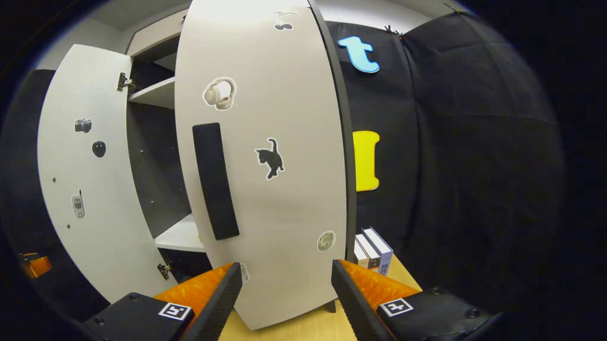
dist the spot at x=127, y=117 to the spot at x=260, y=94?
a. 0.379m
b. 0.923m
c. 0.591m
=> a
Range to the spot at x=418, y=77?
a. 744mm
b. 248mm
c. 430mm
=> a
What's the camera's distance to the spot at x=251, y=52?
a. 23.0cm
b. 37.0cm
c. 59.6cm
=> a
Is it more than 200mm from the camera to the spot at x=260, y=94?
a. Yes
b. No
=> a
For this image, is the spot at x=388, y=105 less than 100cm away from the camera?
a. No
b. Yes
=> b
